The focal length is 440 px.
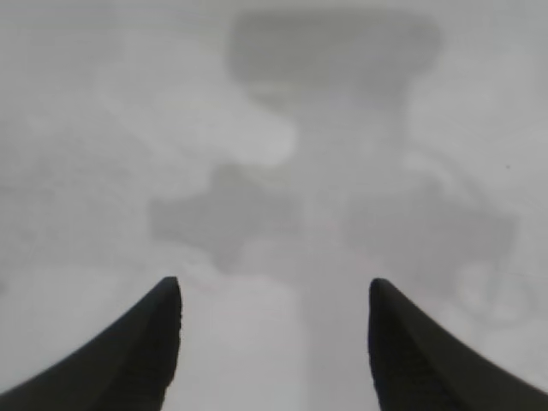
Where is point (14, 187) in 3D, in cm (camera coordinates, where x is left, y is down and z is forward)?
(14.2, -0.4, 24.0)

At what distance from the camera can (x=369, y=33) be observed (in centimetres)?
19.9

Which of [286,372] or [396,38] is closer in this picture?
[396,38]

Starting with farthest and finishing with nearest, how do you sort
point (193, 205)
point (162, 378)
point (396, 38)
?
1. point (193, 205)
2. point (396, 38)
3. point (162, 378)

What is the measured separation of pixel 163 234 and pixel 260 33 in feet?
0.372

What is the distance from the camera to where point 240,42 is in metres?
0.207

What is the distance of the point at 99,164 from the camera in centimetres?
23.0

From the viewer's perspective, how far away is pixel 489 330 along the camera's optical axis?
22.1 cm

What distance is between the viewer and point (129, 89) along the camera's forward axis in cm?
21.9

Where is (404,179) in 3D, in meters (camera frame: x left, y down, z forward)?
(-0.061, -0.008, 0.211)

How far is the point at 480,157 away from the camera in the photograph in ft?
0.670

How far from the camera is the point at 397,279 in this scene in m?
0.222

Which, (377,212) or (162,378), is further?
(377,212)

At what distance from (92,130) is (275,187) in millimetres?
98

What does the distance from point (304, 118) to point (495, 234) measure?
0.106m

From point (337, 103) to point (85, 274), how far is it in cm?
16.5

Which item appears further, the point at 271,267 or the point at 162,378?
the point at 271,267

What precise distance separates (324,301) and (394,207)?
6.1cm

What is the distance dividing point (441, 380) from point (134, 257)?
0.195 meters

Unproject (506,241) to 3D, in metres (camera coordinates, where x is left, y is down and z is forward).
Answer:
(-0.109, 0.021, 0.211)

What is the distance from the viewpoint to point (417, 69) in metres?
0.199

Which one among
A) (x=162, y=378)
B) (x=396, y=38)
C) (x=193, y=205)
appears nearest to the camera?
(x=162, y=378)

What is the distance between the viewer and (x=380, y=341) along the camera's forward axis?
10.9 cm
